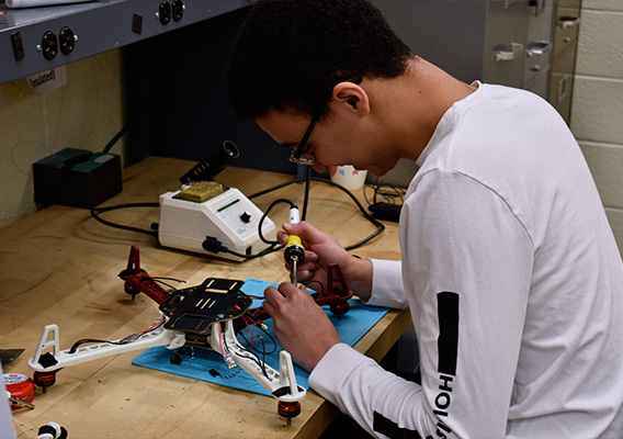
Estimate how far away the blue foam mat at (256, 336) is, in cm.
112.5
